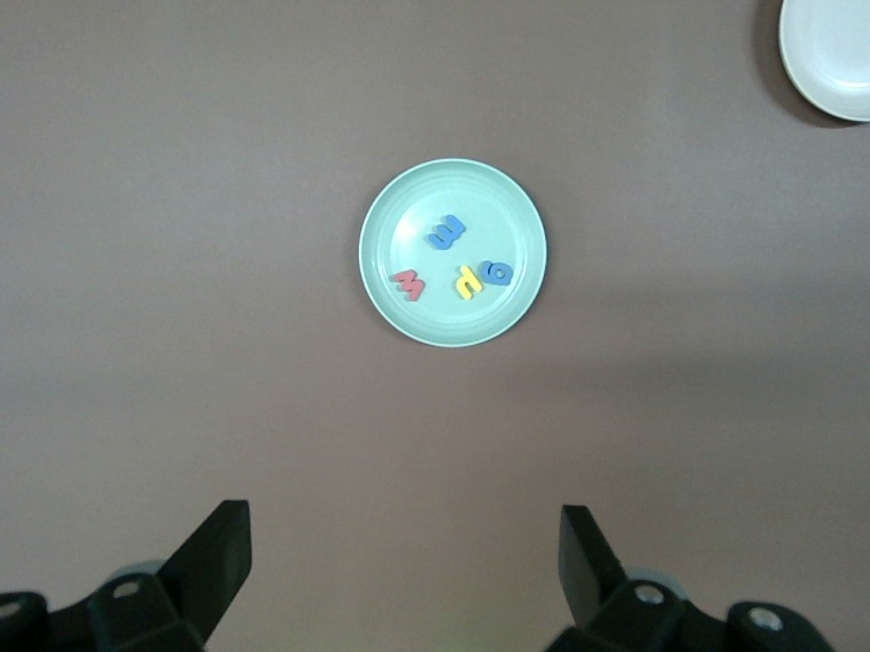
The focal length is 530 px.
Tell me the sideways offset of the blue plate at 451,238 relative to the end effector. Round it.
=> Just about 0.02 meters right.
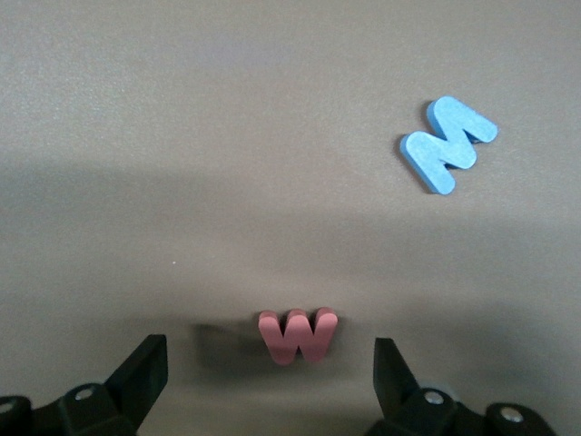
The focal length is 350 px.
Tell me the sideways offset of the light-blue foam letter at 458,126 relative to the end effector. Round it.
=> Just about 0.08 meters right.
